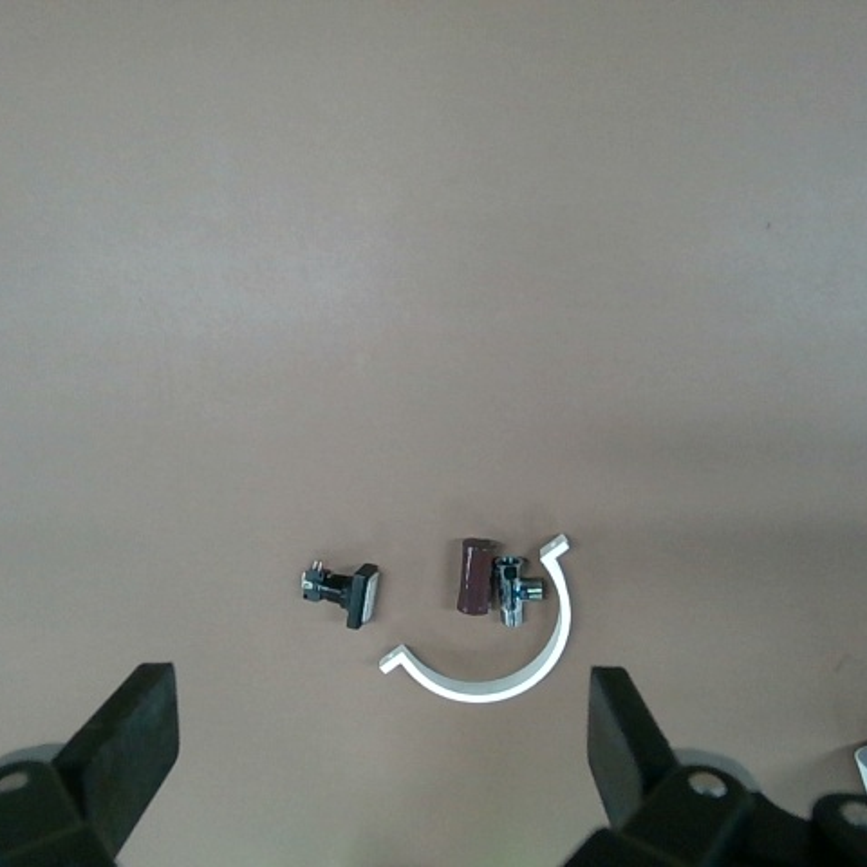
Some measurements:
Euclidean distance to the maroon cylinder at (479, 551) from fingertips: 43.4 cm
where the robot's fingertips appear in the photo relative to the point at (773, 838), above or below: above
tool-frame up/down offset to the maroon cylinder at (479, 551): down: 6.9 cm
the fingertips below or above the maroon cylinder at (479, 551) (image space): below
